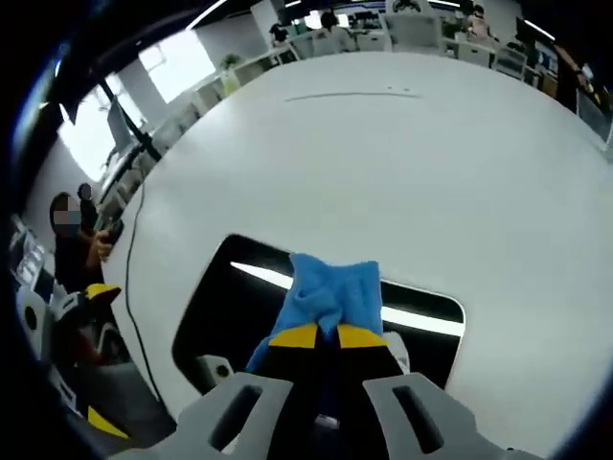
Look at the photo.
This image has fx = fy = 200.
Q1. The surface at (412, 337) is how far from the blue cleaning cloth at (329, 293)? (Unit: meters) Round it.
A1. Looks like 0.07 m.

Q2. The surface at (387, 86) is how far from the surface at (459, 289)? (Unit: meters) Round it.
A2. Looks like 0.41 m.

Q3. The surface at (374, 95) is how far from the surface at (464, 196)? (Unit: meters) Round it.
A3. Looks like 0.28 m.

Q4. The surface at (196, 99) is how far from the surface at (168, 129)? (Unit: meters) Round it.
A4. Looks like 0.92 m.

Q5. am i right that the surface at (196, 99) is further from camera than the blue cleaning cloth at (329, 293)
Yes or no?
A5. yes

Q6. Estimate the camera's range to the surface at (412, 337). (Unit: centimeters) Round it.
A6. Close to 11 cm.

